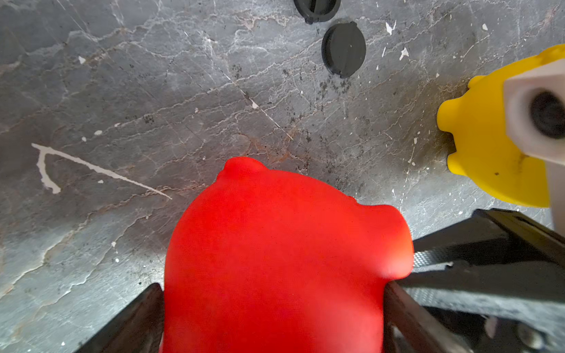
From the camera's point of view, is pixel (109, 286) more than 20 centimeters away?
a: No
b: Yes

a

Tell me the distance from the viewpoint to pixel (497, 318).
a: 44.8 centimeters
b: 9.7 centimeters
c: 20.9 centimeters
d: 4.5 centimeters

b

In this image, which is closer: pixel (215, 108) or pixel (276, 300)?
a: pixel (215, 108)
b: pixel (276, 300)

b

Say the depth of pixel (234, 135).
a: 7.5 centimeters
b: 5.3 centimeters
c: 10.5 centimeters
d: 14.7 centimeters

d

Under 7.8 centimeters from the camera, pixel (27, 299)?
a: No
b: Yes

a

